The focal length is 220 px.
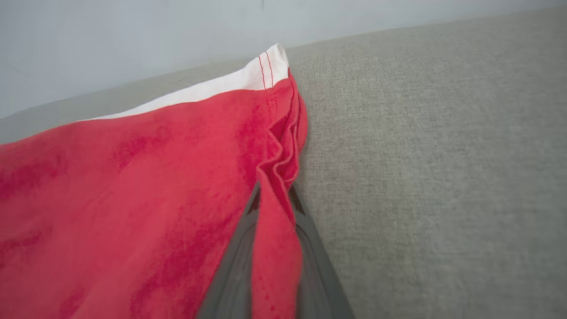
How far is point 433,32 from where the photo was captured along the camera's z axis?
14.9 centimetres

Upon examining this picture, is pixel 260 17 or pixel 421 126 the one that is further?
pixel 260 17

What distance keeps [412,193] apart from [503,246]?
0.032 meters

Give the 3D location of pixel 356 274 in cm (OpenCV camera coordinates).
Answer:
(2.5, 3.5, 7.7)

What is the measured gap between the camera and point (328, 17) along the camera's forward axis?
298 mm

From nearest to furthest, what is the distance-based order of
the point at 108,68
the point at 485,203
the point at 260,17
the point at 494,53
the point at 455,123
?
1. the point at 485,203
2. the point at 455,123
3. the point at 494,53
4. the point at 260,17
5. the point at 108,68

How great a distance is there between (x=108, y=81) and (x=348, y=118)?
528 millimetres

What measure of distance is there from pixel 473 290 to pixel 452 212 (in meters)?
0.026

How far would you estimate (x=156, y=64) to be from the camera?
1.268 feet

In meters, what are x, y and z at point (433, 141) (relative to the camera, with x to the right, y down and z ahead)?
(0.066, -0.016, 0.096)

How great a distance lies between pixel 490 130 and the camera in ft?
0.299

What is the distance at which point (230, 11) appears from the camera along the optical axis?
306 millimetres

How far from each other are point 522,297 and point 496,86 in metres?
0.099

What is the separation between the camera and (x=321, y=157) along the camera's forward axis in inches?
4.27

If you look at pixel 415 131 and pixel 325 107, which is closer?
pixel 415 131

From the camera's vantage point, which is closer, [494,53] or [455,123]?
[455,123]

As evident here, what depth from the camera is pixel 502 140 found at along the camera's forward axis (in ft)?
0.286

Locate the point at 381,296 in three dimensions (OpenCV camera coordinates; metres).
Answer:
(0.032, 0.040, 0.071)

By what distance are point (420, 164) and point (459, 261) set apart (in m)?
0.040

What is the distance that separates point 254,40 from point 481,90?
32.1 cm

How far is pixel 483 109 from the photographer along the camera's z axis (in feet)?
0.323

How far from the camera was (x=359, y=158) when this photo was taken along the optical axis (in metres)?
0.102

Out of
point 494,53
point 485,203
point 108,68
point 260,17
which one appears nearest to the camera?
point 485,203
